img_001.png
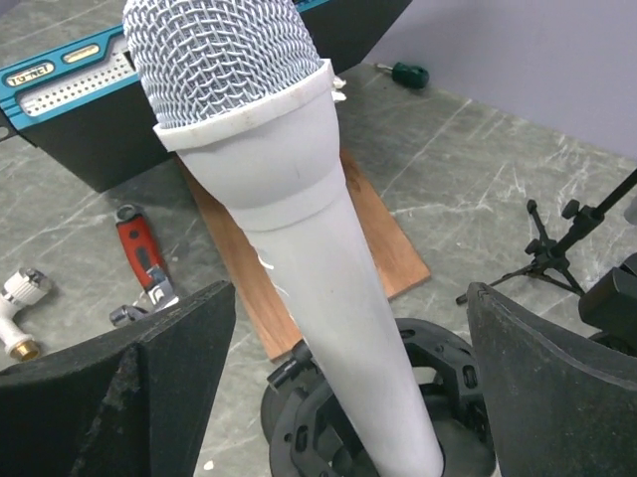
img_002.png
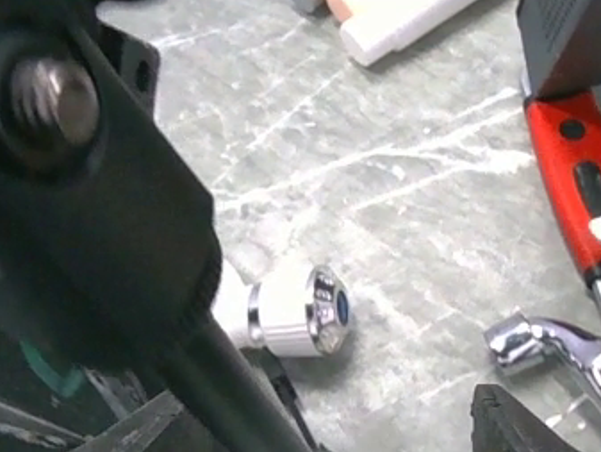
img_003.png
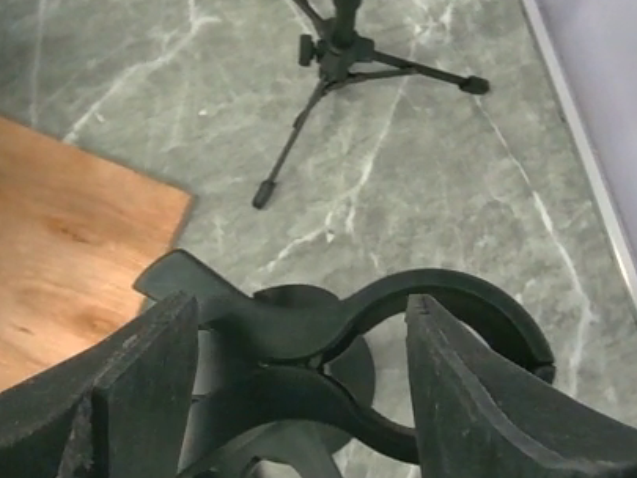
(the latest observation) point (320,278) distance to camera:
49cm.
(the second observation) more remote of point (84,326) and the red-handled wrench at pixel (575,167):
The red-handled wrench at pixel (575,167).
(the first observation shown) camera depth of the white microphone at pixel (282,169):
11cm.
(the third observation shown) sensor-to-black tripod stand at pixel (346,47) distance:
45cm.
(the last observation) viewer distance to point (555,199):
51cm.
